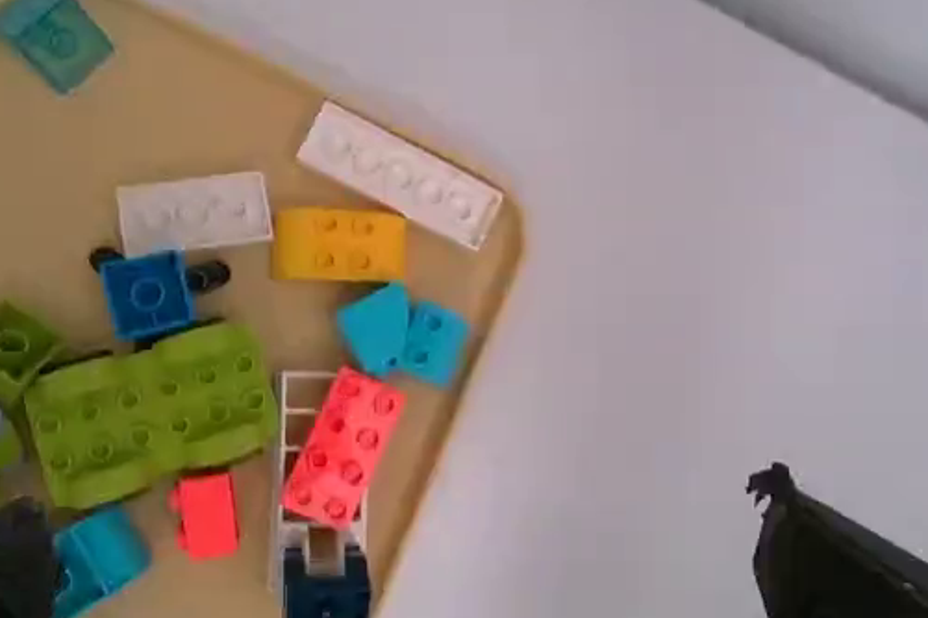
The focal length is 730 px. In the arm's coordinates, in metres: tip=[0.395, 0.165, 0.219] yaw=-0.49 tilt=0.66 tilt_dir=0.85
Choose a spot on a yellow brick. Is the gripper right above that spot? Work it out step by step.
Yellow brick: at (338, 245)
Going straight down, the gripper lands at: (318, 447)
Offset right in the image ≈ 0.008 m
Offset up in the image ≈ 0.088 m
Image right, in the arm's axes = (cos(yaw), sin(yaw)) = (cos(-0.49), sin(-0.49)) = (0.882, -0.471)
Image up, in the arm's axes = (-sin(yaw), cos(yaw)) = (0.471, 0.882)
Move = offset right * image right + offset up * image up = 0.008 * (0.882, -0.471) + 0.088 * (0.471, 0.882) = (0.049, 0.074) m
Target = tip + move = (0.395, 0.165) + (0.049, 0.074) = (0.444, 0.239) m
Distance to move = sqrt(0.049^2 + 0.074^2) = 0.089 m
Lined up (within 0.02 m)? 0.089 >= 0.02, so no
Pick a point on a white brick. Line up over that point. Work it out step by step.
White brick: at (402, 174)
Going straight down, the gripper lands at: (318, 447)
Offset right in the image ≈ 0.039 m
Offset up in the image ≈ 0.124 m
Image right, in the arm's axes = (cos(yaw), sin(yaw)) = (cos(-0.49), sin(-0.49)) = (0.882, -0.471)
Image up, in the arm's axes = (-sin(yaw), cos(yaw)) = (0.471, 0.882)
Move = offset right * image right + offset up * image up = 0.039 * (0.882, -0.471) + 0.124 * (0.471, 0.882) = (0.093, 0.091) m
Target = tip + move = (0.395, 0.165) + (0.093, 0.091) = (0.488, 0.256) m
Distance to move = sqrt(0.093^2 + 0.091^2) = 0.130 m
Lined up already (within 0.02 m)? 0.130 >= 0.02, so no
